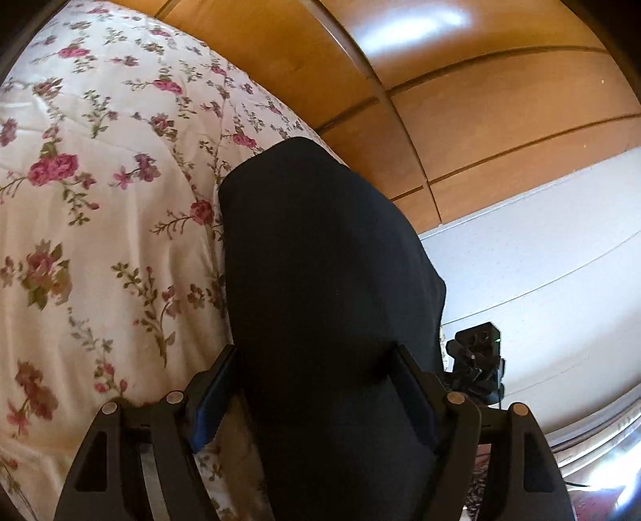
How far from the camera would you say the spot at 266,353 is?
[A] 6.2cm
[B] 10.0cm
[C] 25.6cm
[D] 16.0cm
B
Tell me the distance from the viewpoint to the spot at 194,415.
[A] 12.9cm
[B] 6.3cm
B
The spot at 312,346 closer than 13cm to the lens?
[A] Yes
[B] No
A
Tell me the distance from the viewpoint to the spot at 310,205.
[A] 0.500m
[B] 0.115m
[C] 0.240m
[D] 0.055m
B
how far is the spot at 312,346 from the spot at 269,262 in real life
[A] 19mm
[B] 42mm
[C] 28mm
B
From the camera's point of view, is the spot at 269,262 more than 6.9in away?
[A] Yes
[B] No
B
